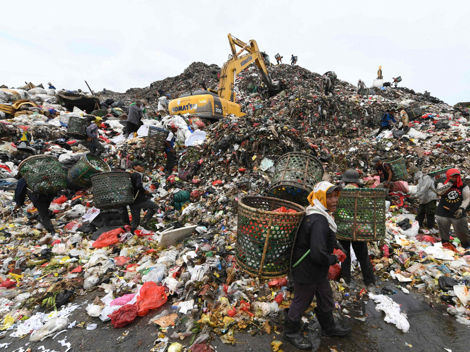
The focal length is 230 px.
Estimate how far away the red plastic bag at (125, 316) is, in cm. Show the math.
Edges: (111, 323), (138, 307)
Real size ≈ 33.5 cm
Apparent size = √((138 - 111)² + (323 - 307)²) = 31 px
Distance = focal length · real size / apparent size = 230 · 33.5 / 31 = 248.5 cm
